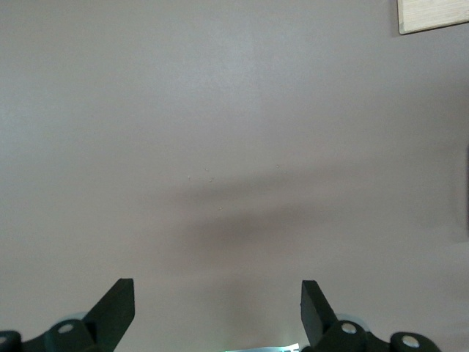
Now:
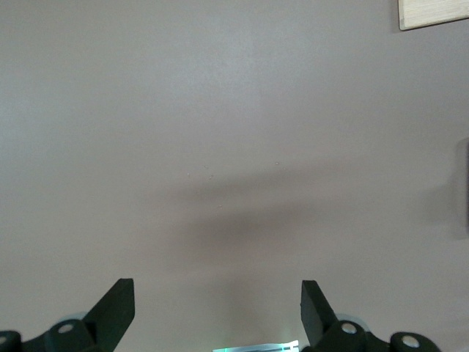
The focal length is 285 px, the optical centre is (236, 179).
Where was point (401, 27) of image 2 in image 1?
[401, 31]
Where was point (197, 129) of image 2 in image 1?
[198, 132]
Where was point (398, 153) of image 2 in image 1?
[398, 156]
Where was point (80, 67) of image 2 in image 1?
[81, 70]
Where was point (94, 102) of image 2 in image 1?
[95, 105]
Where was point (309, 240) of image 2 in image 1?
[309, 243]
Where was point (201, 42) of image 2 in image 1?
[202, 45]
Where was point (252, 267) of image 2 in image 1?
[252, 269]
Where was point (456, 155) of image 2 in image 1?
[456, 158]
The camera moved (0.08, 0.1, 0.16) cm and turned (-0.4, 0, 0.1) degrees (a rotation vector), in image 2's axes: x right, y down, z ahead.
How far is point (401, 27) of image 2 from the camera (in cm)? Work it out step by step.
Same point in image 1: (401, 31)
Lens distortion: small
With the camera's turn undone = (401, 31) rotated by (0.4, 0, -0.1) degrees = (401, 28)
Disparity in y = 28 - 27 = 1 px, too small to triangulate
Depth ≈ 47.9 cm
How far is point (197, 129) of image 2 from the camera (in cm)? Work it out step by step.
Same point in image 1: (198, 132)
Lens distortion: small
With the camera's turn undone = (198, 132) rotated by (0.4, 0, -0.1) degrees = (198, 130)
Disparity in x = 198 - 197 = 1 px, too small to triangulate
Depth ≈ 53.2 cm
